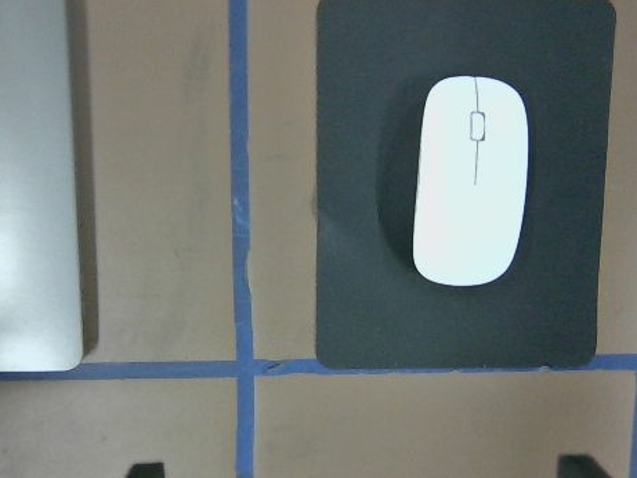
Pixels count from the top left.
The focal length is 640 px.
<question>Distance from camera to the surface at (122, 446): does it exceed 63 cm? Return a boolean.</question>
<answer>False</answer>
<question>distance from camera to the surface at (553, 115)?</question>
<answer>About 35.7 cm.</answer>
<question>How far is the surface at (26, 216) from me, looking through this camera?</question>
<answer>About 34.1 cm.</answer>
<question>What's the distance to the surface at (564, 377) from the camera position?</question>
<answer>About 38.0 cm.</answer>
